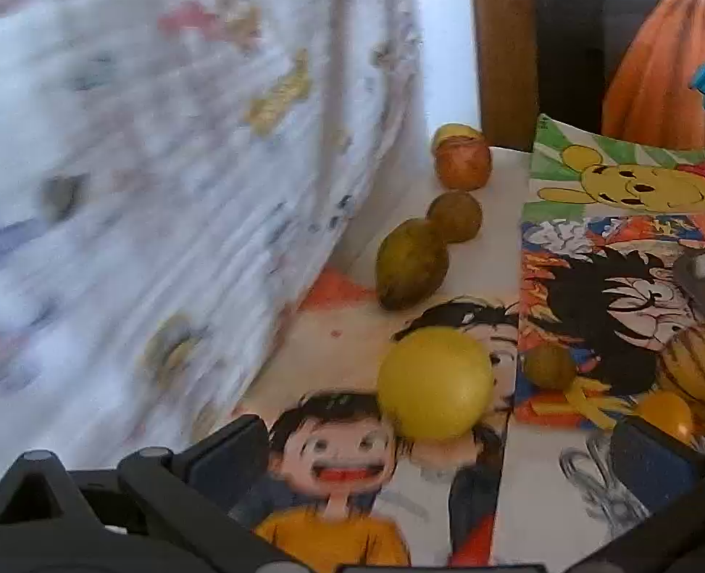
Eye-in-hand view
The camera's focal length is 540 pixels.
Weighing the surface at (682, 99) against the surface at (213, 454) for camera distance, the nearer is the surface at (213, 454).
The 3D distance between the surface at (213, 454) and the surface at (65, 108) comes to 4 inches.
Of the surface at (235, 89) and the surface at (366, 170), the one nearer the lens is the surface at (235, 89).
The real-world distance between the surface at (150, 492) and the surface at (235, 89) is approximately 7 inches.
